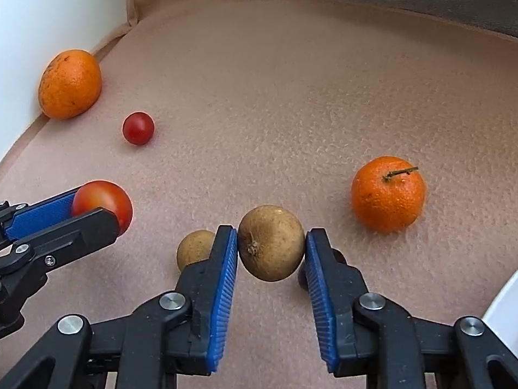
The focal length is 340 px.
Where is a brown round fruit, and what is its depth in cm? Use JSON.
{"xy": [270, 242], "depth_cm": 11.3}
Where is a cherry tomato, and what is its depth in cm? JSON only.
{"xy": [138, 128], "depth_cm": 23.6}
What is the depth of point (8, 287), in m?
0.092
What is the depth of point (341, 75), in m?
0.227
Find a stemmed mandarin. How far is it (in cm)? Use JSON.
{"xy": [389, 193], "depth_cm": 14.4}
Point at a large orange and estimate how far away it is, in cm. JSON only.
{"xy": [70, 82], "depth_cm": 26.9}
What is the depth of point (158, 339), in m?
0.064
